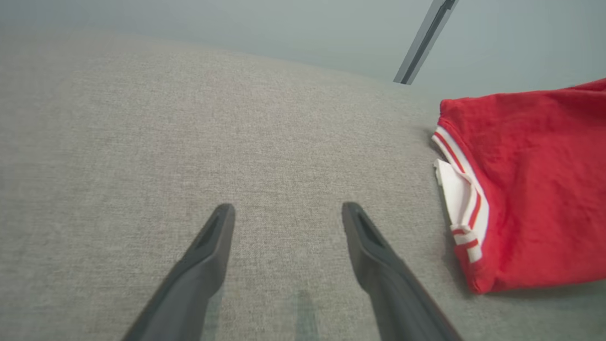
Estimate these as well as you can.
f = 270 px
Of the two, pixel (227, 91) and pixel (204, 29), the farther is pixel (204, 29).
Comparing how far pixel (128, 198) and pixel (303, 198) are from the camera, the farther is pixel (303, 198).
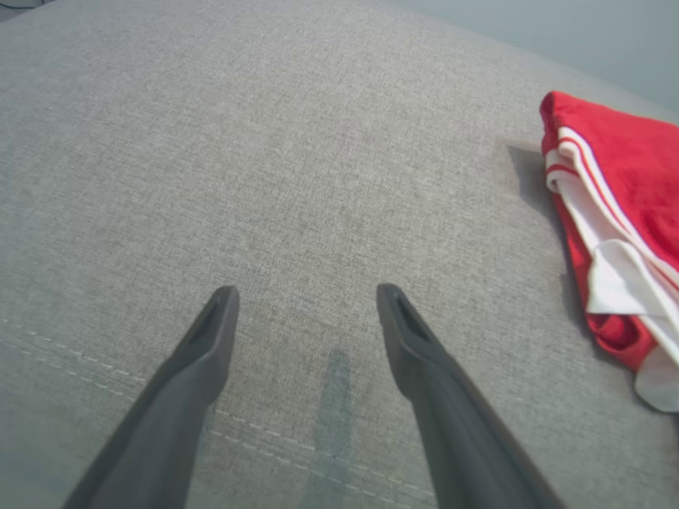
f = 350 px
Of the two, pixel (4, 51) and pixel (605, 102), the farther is pixel (605, 102).
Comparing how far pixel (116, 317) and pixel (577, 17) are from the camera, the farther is pixel (577, 17).
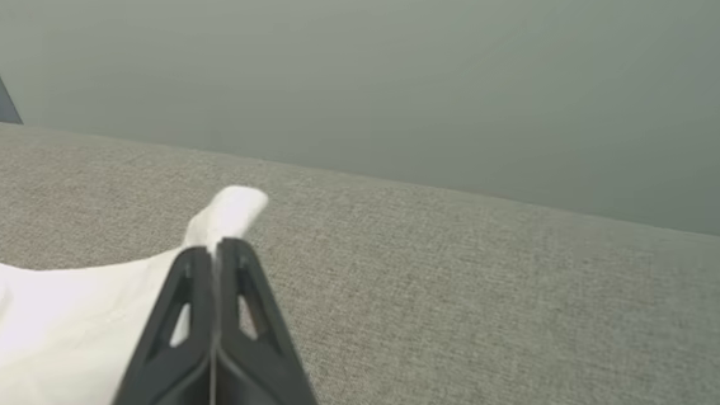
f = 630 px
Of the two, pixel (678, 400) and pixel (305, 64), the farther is pixel (305, 64).
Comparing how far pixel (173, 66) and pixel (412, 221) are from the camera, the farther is pixel (173, 66).
